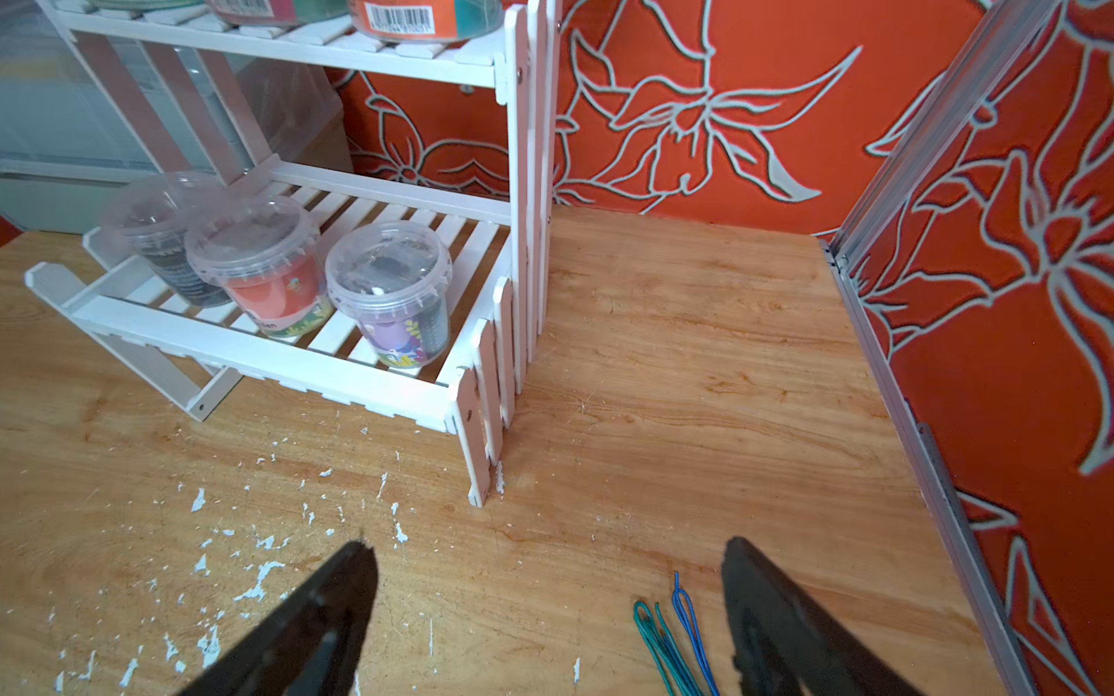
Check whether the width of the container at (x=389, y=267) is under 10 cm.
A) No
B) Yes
B
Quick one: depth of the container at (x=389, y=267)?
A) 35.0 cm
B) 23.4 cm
B
